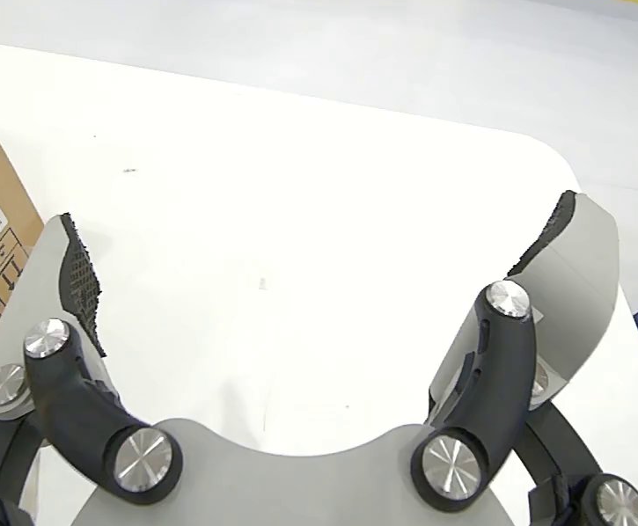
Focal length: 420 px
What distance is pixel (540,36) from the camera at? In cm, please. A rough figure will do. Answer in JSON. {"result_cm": 203}
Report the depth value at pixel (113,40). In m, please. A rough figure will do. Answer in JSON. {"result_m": 1.50}
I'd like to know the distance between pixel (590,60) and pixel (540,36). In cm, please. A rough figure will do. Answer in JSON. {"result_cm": 28}
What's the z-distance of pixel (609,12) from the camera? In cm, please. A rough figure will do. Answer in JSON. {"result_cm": 232}
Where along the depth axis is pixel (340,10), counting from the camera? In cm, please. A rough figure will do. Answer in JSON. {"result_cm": 186}
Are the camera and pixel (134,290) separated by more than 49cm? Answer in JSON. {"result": false}
